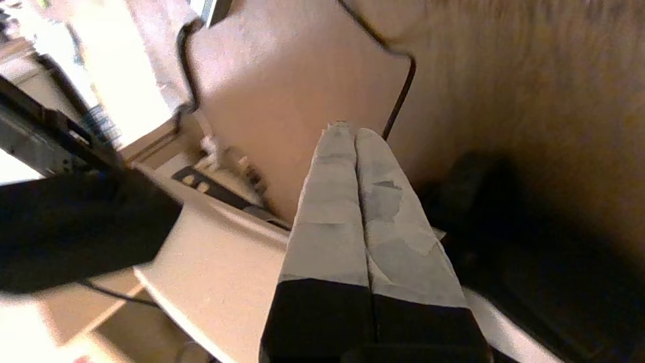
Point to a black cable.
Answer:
(407, 86)

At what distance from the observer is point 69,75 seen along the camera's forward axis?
2384mm

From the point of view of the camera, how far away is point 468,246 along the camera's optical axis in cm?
46.1

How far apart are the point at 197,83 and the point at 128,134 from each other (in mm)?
1017

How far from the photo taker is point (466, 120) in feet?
1.89

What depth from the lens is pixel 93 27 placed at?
5.264 ft

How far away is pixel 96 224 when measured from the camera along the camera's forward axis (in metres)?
0.25

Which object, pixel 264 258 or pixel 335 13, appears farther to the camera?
pixel 335 13

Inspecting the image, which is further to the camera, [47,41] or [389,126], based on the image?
[47,41]

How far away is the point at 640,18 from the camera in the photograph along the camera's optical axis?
37.8 cm

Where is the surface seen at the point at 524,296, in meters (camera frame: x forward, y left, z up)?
(0.415, -0.194, -0.110)

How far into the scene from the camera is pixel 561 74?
45.5cm

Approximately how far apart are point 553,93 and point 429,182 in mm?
252

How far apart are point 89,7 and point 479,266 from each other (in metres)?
1.66

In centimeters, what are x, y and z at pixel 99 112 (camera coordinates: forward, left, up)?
(222.6, 119.6, 37.0)

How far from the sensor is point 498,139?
21.72 inches

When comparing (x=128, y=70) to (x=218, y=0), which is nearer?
(x=218, y=0)

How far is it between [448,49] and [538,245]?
0.855 ft
